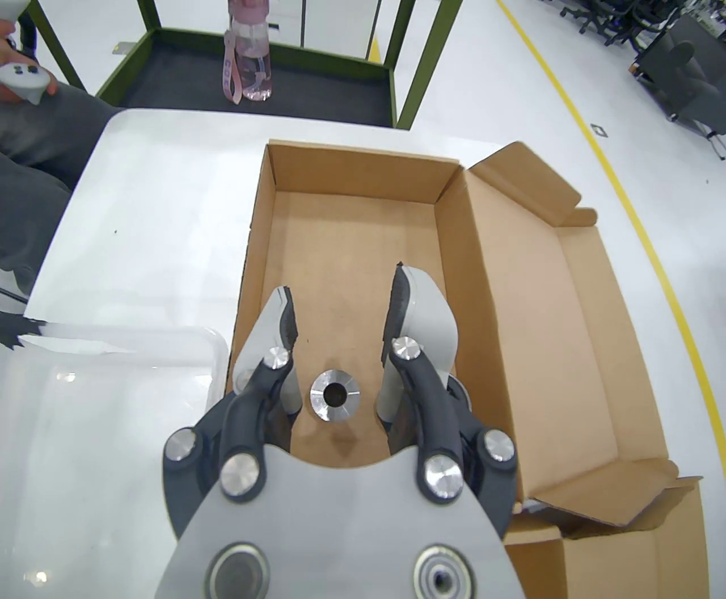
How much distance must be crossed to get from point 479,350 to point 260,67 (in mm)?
766

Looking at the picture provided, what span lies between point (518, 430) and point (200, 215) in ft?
1.234

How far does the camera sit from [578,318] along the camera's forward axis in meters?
0.330

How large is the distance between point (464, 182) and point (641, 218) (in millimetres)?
1919

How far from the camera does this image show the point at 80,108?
420 millimetres

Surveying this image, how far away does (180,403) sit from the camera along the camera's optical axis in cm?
23.7

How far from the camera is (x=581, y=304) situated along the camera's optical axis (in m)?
0.345

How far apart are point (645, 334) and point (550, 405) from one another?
4.639 feet

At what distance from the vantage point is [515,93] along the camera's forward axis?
5.571 feet

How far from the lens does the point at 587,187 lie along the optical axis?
55.62 inches

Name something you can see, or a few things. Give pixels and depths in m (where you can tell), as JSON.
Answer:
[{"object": "small shiny metal ring", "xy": [333, 394]}, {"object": "open brown cardboard box", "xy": [350, 164], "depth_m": 0.299}]

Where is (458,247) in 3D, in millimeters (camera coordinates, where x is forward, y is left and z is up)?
(293, -114, 45)

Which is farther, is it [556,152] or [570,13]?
[570,13]

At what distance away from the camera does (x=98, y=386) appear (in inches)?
9.16

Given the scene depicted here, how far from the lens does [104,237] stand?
28.7cm

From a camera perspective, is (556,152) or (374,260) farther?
(556,152)

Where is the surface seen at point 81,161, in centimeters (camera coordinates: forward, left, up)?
(45.9, 49.0, 22.9)

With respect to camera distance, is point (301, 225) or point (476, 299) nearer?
point (476, 299)
